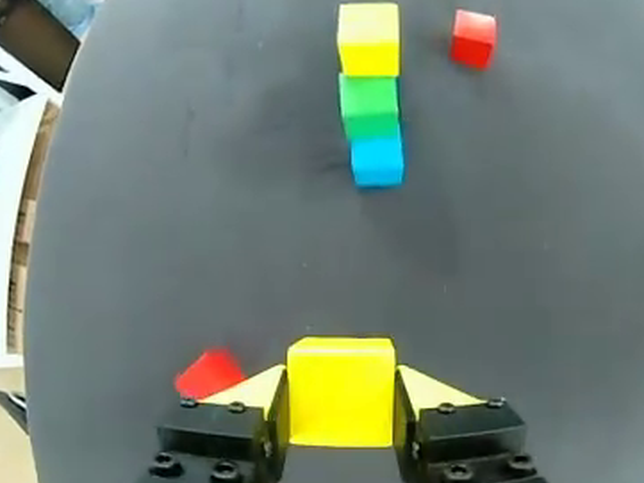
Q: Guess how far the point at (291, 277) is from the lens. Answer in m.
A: 0.242 meters
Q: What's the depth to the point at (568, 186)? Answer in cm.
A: 21.9 centimeters
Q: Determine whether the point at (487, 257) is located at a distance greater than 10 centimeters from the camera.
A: Yes
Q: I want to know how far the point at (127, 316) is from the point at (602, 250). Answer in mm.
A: 348 millimeters
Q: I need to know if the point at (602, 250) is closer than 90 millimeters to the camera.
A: No
